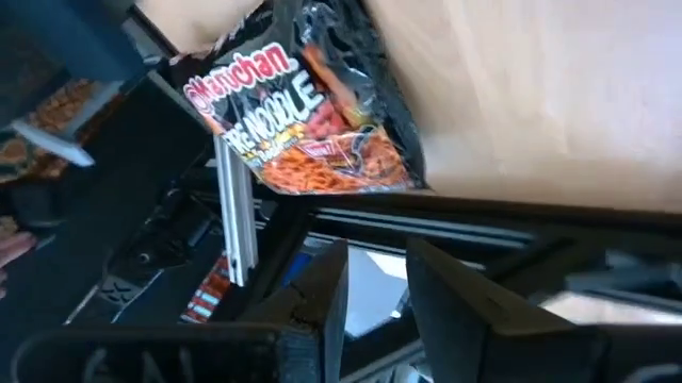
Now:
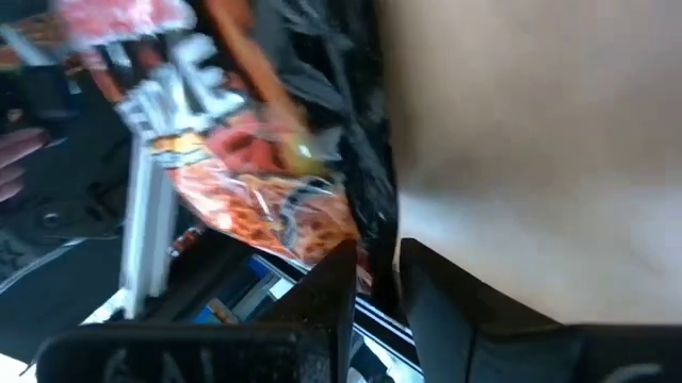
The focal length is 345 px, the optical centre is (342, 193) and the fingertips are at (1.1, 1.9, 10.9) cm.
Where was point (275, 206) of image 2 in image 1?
[348, 150]
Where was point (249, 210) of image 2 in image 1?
[325, 168]
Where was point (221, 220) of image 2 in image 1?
[304, 185]
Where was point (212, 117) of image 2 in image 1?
[310, 109]
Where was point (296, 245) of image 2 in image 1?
[364, 169]
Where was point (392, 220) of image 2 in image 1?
[415, 141]
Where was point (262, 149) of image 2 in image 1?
[337, 117]
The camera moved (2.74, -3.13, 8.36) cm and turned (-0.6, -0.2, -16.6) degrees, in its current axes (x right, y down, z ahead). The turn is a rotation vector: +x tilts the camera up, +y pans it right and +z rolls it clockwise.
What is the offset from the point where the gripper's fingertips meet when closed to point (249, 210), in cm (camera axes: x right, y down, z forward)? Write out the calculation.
In image 1: (325, 168)
Lens distortion: small
With the camera's turn undone = (325, 168) rotated by (0.6, 0.2, 16.6) degrees = (335, 161)
Parallax in x = 335 - 249 = 86 px
Pixels from centre = 335 - 342 = -7 px
Depth = (focal length * move right - pixels from centre * move ahead) / parallax = (345 * 2.74 - (-7) * 8.36) / 86 = (945.3 - (-58.52)) / 86 = 1003.82 / 86 = 11.7 cm
Right of the camera = (x - centre x) * depth / focal length = (249 - 342) * 11.7 / 345 = -3.2 cm
Down from the camera = (y - centre y) * depth / focal length = (210 - 193) * 11.7 / 345 = 0.6 cm
From the fingertips = (right, down, depth) - fingertips = (-3.2, 0.6, 11.7) - (1.1, 1.9, 10.9) = (-4.3, -1.3, 0.8) cm
Between the fingers? maybe
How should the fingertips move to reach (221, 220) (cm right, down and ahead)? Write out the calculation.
In image 1: (304, 185)
Lens distortion: small
With the camera's turn undone = (304, 185) rotated by (0.6, 0.2, 16.6) degrees = (310, 171)
Parallax in x = 310 - 221 = 89 px
Pixels from centre = 310 - 342 = -32 px
Depth = (focal length * move right - pixels from centre * move ahead) / parallax = (345 * 2.74 - (-32) * 8.36) / 89 = (945.3 - (-267.52)) / 89 = 1212.82 / 89 = 13.6 cm
Right of the camera = (x - centre x) * depth / focal length = (221 - 342) * 13.6 / 345 = -4.8 cm
Down from the camera = (y - centre y) * depth / focal length = (220 - 193) * 13.6 / 345 = 1.1 cm
From the fingertips = (right, down, depth) - fingertips = (-4.8, 1.1, 13.6) - (1.1, 1.9, 10.9) = (-5.9, -0.8, 2.7) cm
Between the fingers? no
